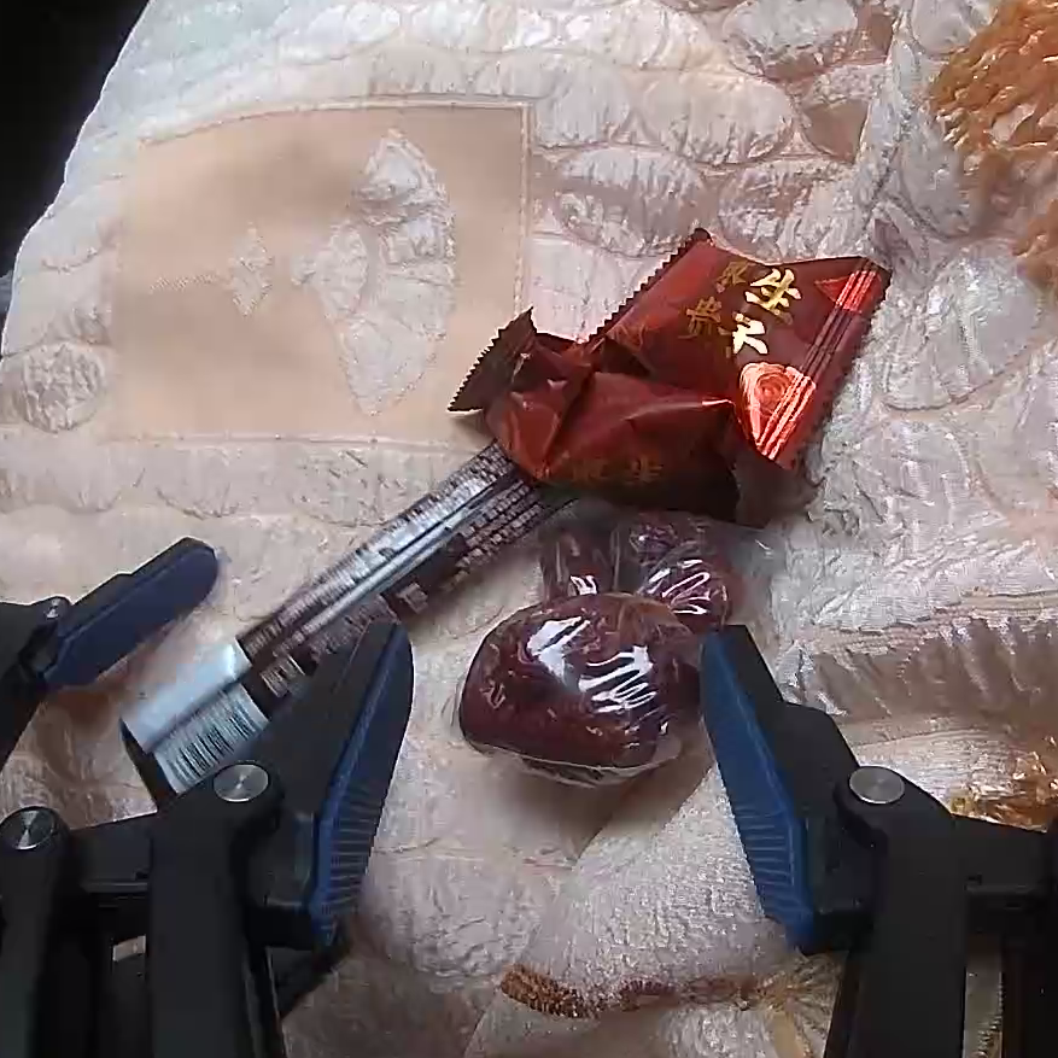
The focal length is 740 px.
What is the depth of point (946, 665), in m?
0.079
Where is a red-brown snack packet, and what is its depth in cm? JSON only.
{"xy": [699, 395], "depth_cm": 15.6}
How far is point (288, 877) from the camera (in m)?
0.065
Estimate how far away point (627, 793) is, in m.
0.145
